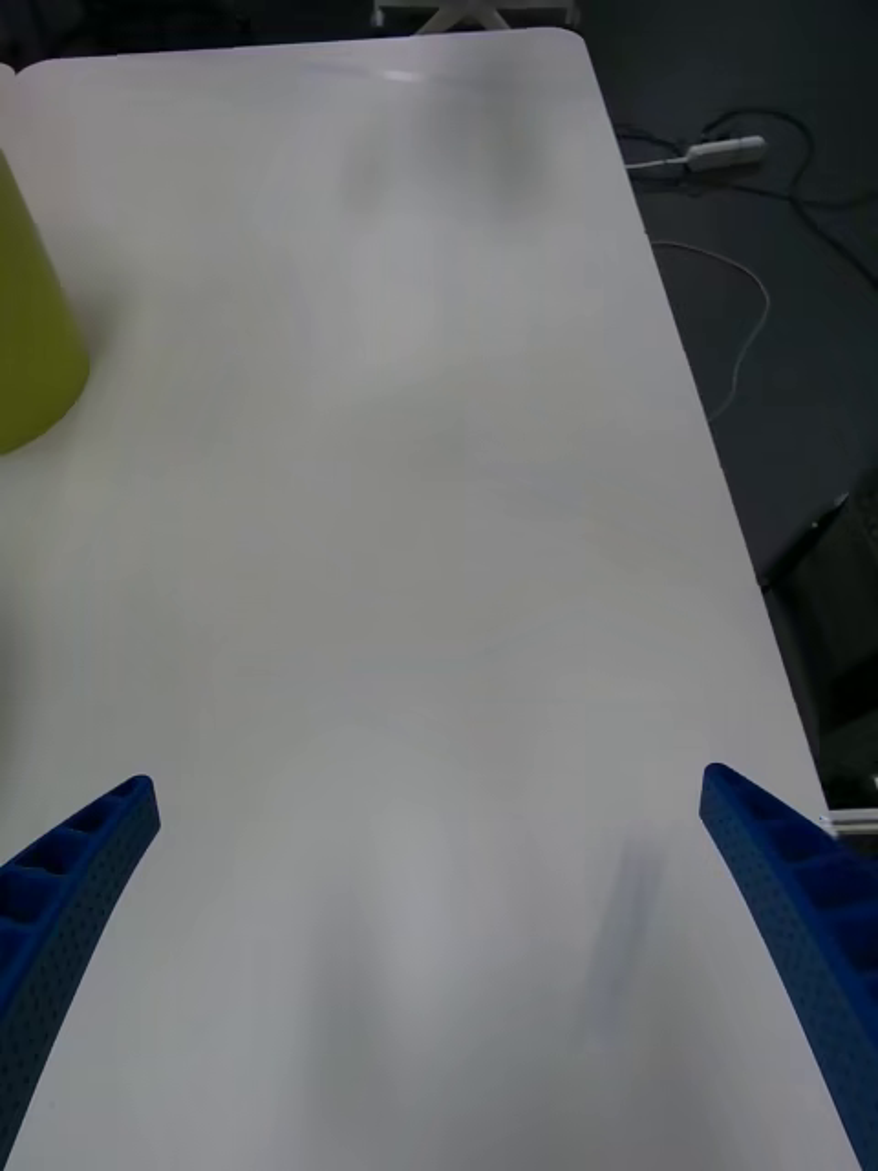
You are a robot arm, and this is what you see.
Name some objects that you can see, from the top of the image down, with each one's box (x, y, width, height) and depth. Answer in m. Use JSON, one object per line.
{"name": "black cable", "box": [702, 106, 176, 185], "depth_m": 1.867}
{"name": "black cable", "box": [701, 108, 177, 102], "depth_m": 1.900}
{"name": "black cable", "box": [613, 123, 67, 29], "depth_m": 2.078}
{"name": "white power strip", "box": [626, 135, 142, 37], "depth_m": 1.943}
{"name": "black cable", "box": [629, 172, 249, 40], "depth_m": 1.947}
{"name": "white cable", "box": [651, 240, 121, 183], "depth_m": 1.658}

